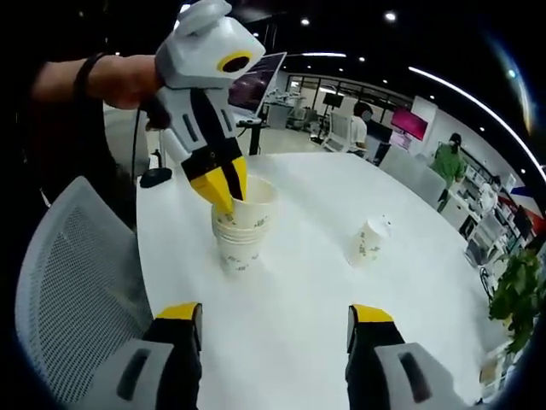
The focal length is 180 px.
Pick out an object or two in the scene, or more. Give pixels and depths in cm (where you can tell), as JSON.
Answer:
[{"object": "lone cup", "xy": [368, 241], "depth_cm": 28.5}, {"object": "mesh chair", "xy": [77, 282]}, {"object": "white table", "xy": [316, 282], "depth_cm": 27.7}]

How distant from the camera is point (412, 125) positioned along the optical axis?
1.819m

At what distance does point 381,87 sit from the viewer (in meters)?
3.249

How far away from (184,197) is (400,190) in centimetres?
95.8

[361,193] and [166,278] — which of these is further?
[361,193]

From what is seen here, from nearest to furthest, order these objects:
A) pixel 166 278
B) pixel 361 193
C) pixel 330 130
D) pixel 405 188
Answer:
pixel 166 278 → pixel 361 193 → pixel 405 188 → pixel 330 130

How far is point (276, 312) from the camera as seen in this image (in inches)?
8.92

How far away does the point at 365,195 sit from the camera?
59.0 cm

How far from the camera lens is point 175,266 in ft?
0.815

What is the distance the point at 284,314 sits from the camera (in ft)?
0.738

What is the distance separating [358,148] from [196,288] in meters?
2.099

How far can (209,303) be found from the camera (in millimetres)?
216

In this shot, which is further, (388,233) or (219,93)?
(388,233)

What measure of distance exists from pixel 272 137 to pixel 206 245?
3.967m

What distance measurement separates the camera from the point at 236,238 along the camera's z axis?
0.198 meters

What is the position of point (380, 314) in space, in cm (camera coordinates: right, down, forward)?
(5.9, 5.3, 7.6)

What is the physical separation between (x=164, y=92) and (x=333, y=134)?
2.143 meters

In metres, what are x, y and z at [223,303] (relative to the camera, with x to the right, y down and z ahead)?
(-0.069, 0.117, 0.222)
